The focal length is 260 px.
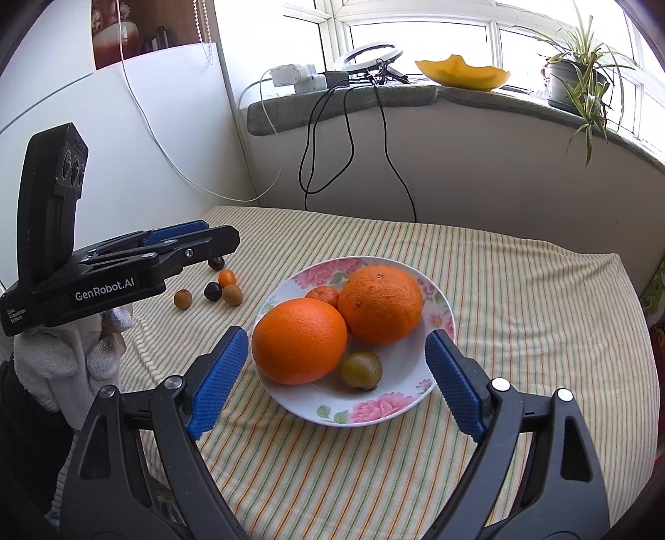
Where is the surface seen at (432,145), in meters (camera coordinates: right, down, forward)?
(0.177, -0.210, 0.403)

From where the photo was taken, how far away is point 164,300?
0.315 m

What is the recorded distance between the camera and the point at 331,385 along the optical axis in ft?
0.628

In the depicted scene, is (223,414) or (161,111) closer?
(223,414)

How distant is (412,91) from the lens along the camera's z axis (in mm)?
357

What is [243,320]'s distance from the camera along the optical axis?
0.906 feet

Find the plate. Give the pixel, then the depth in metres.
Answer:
(376, 409), 0.158 metres

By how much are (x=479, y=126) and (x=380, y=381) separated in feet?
1.385

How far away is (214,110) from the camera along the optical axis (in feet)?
1.542

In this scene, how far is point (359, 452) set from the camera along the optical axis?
0.154 meters

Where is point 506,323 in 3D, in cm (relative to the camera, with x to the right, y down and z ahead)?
(17.7, 6.3, 21.6)

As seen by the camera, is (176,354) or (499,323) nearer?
(499,323)

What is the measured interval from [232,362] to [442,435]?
6.57 inches

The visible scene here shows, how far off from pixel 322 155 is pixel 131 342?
1.567 feet

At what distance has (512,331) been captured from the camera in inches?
8.14

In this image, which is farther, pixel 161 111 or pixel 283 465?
pixel 161 111

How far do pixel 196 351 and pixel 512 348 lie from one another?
330 mm

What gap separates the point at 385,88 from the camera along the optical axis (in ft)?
1.230
